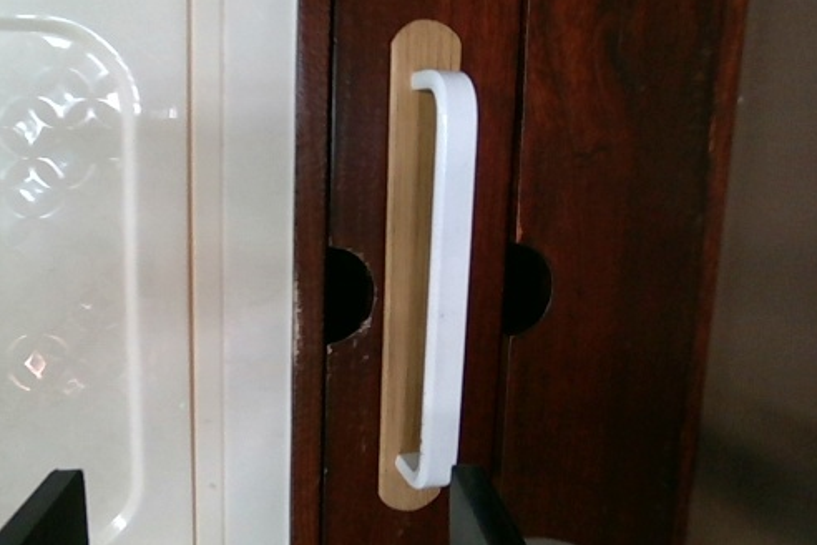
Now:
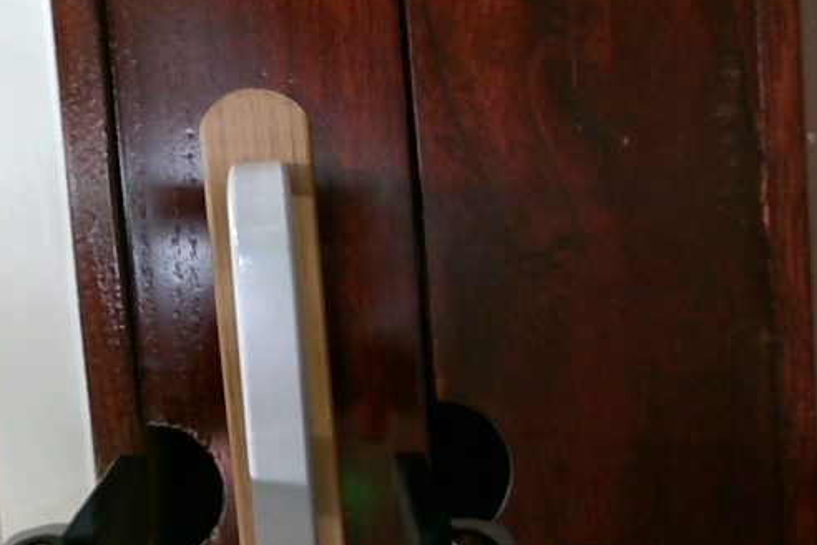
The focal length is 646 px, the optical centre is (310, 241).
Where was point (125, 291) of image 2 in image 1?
[327, 151]
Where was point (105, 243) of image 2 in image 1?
[320, 116]
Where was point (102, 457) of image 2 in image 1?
[299, 264]
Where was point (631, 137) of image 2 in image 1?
[646, 86]
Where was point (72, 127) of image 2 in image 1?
[306, 29]
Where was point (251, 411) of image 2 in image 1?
[439, 227]
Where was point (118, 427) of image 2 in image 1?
[310, 247]
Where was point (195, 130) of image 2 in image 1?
[387, 44]
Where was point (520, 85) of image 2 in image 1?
[589, 43]
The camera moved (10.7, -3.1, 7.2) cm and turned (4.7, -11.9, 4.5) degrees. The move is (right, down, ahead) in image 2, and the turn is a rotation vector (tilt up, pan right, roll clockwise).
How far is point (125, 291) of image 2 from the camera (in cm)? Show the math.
In image 1: (327, 151)
Lens distortion: small
With the camera's turn undone = (327, 151) rotated by (-4.7, 11.9, -4.5) degrees = (458, 197)
Parallax in x = 458 − 125 = 333 px
Pixels from centre = 458 − 310 = 148 px
Depth = (focal length × move right − pixels from centre × move ahead) / parallax = (646 × 10.7 − 148 × 7.2) / 333 = (6912.2 − 1065.6) / 333 = 5846.6 / 333 = 17.6 cm
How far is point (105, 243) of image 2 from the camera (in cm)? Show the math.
In image 1: (320, 116)
Lens distortion: small
With the camera's turn undone = (320, 116) rotated by (-4.7, 11.9, -4.5) degrees = (448, 162)
Parallax in x = 448 − 105 = 343 px
Pixels from centre = 448 − 310 = 138 px
Depth = (focal length × move right − pixels from centre × move ahead) / parallax = (646 × 10.7 − 138 × 7.2) / 343 = (6912.2 − 993.6) / 343 = 5918.6 / 343 = 17.3 cm
